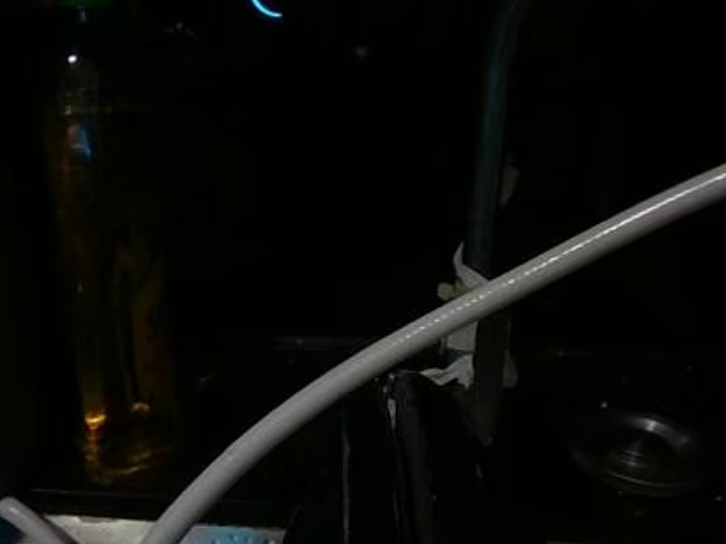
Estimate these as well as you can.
<question>In terms of distance to the camera, which is greater: the point at column 78, row 262 or the point at column 419, row 414? Tell me briefly.</question>
<answer>Probably the point at column 78, row 262.</answer>
<question>In terms of distance to the camera, which is greater: the point at column 497, row 108 or the point at column 421, row 414? Tell me briefly.</question>
<answer>Probably the point at column 497, row 108.</answer>
<question>Distance between the point at column 488, row 71 and the point at column 419, row 414 please
In inches, please. Tell me briefly.</question>
<answer>About 10.4 inches.</answer>
<question>Straight-line distance, the point at column 76, row 22 to the point at column 78, row 262, in inches? Answer in a sentence.</question>
<answer>It's about 4.4 inches.</answer>
<question>Estimate the distance from the camera to the point at column 484, row 182. In inches, please. Tell me briefly.</question>
<answer>Somewhere near 13.6 inches.</answer>
<question>How far into the scene is the point at column 488, row 71, counting from the camera, in inches? Tell me briefly.</question>
<answer>Approximately 12.8 inches.</answer>
